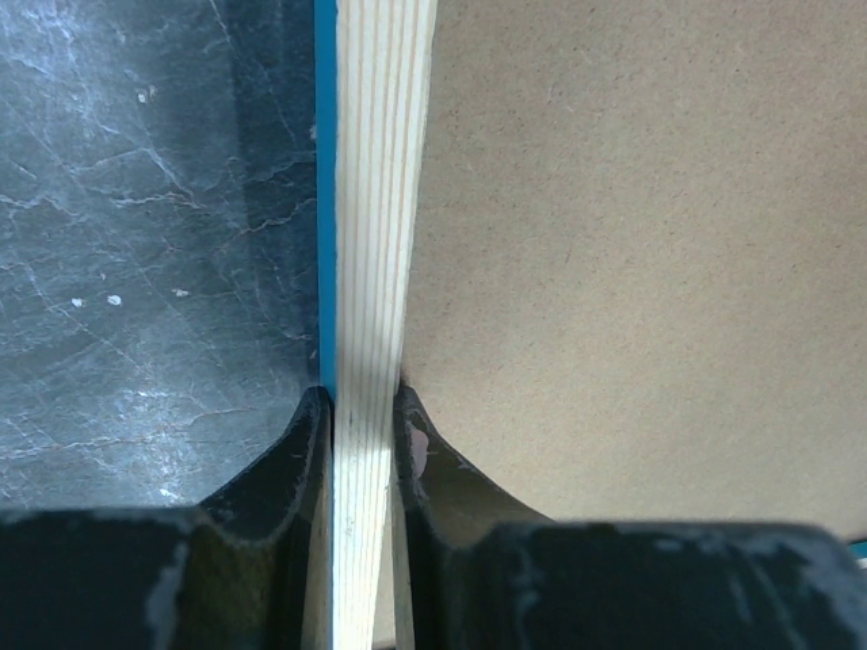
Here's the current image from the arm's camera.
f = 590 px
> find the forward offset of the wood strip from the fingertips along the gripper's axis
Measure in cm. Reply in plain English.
Roughly 1.4 cm ahead of the tips.
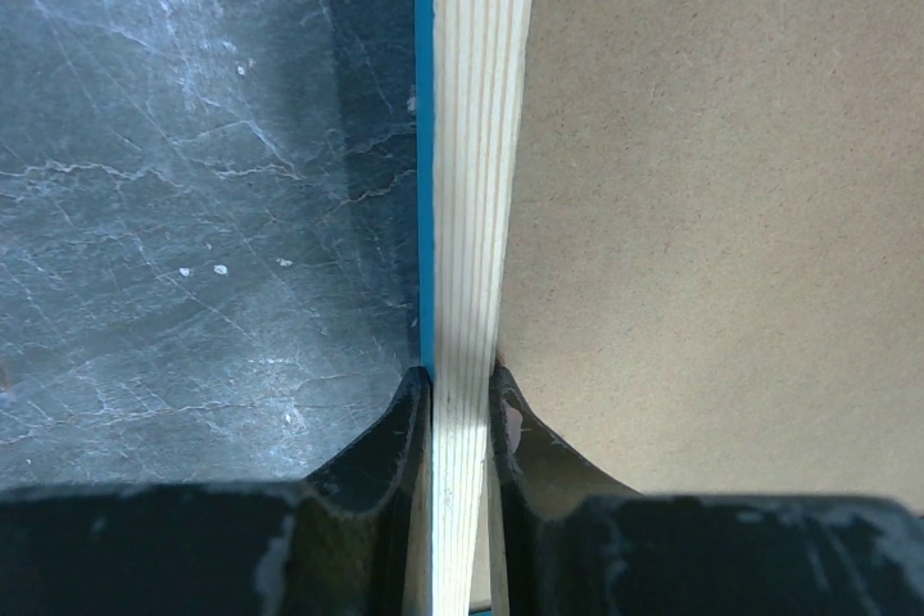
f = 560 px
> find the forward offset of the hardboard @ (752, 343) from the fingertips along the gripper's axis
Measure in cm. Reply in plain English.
Roughly 1.7 cm ahead of the tips.
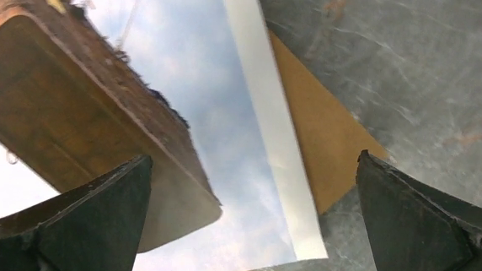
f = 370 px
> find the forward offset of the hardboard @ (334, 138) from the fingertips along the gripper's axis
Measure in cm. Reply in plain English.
Roughly 2.3 cm ahead of the tips.
